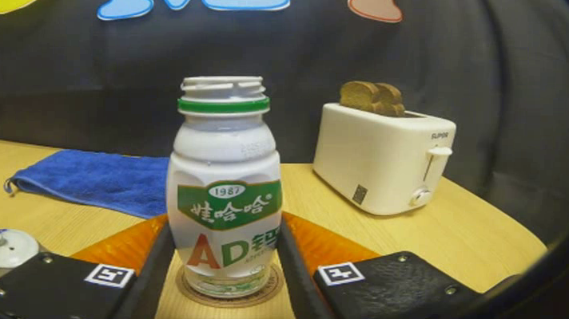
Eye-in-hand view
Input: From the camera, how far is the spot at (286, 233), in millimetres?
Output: Close to 125 millimetres.
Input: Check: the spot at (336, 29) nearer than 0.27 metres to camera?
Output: no
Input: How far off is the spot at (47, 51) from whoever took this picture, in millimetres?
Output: Estimated at 256 millimetres.
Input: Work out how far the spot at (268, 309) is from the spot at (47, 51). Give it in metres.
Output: Best guess: 0.617 metres.
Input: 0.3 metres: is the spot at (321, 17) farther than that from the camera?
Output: yes
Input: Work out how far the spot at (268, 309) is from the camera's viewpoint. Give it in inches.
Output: Roughly 6.2 inches.
